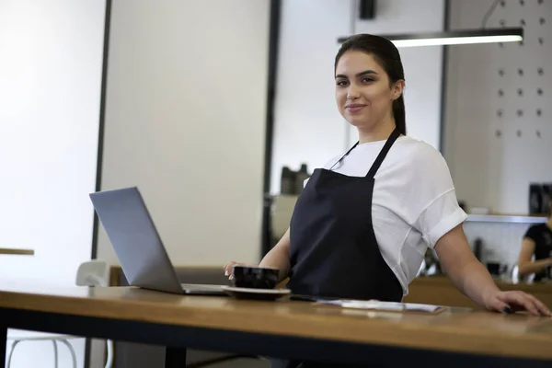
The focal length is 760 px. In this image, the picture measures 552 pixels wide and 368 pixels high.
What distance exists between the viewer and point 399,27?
6715 mm

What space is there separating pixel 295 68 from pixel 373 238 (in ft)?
16.6

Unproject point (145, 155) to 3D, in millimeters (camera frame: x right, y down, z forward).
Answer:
(-784, -175, 4547)

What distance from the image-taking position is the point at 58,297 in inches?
50.9

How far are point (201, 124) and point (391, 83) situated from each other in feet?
10.9

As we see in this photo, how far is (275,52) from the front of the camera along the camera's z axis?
6.64 metres

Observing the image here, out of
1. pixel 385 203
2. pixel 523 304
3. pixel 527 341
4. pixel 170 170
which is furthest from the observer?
pixel 170 170

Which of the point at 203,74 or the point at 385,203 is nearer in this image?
the point at 385,203

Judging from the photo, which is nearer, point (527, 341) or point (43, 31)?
point (527, 341)

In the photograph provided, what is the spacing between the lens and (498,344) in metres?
0.94

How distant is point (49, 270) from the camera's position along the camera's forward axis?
407 centimetres

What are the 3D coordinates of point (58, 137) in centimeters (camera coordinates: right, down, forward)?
(-119, -25, 412)

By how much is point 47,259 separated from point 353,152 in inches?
103

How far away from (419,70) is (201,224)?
8.61ft

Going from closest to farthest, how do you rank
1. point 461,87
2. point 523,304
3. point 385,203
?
1. point 523,304
2. point 385,203
3. point 461,87

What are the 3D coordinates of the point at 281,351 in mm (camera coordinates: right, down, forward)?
(7, 239, 1073)

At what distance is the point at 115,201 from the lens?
1.56 m

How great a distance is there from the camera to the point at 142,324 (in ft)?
3.92

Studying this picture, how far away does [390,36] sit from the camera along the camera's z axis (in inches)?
210

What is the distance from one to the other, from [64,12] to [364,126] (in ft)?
8.98

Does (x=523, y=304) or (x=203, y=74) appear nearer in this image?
(x=523, y=304)

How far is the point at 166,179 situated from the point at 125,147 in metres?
0.50

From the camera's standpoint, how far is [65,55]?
163 inches
